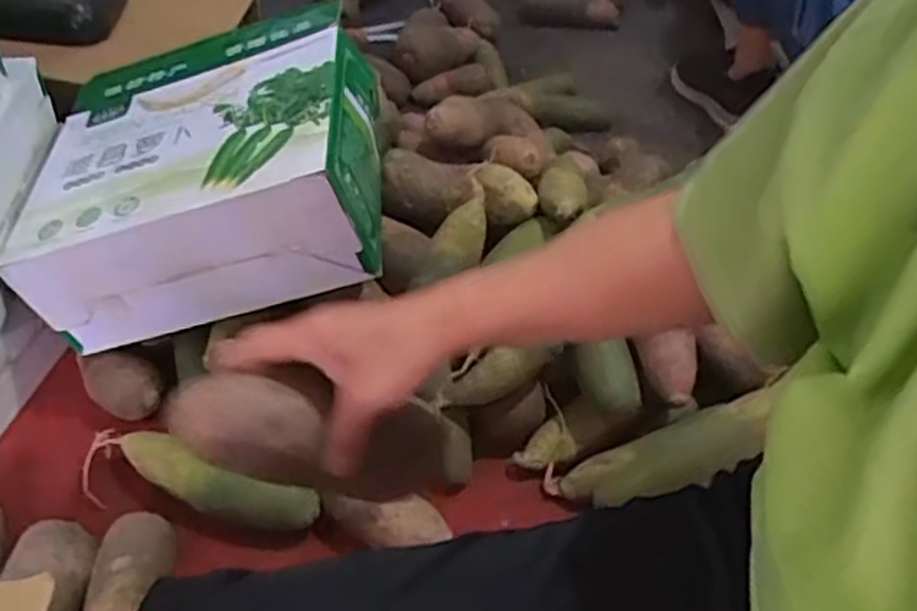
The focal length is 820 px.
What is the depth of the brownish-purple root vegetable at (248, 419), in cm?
48.9
